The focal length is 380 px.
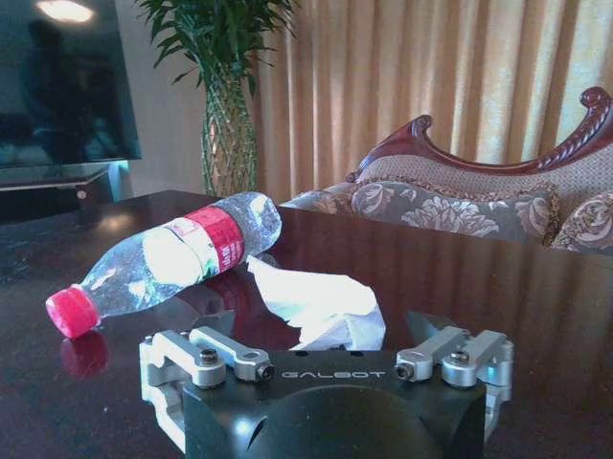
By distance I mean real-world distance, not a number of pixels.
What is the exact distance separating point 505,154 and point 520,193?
28.66 inches

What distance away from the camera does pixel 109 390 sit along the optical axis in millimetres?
206

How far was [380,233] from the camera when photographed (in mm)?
431

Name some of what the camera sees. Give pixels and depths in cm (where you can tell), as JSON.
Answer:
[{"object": "white scrap", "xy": [317, 305]}, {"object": "bottle", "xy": [168, 258], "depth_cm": 28.1}]

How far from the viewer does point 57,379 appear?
21.8 centimetres

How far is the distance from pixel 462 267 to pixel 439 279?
3.5 cm

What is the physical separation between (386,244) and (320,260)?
0.266ft

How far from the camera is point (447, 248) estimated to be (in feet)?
1.234

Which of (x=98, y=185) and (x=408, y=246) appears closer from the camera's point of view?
(x=408, y=246)

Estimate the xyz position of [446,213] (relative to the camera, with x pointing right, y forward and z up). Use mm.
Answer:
(504, 1312, 62)

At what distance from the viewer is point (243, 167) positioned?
2093 mm

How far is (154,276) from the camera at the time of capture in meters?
0.279

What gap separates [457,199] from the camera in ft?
4.340

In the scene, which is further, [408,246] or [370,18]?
[370,18]

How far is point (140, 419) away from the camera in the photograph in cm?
18.5

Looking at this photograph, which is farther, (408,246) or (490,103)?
(490,103)

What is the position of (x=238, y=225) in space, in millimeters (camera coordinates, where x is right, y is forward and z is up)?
(-56, 328, 5)

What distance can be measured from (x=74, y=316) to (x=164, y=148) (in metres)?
2.623
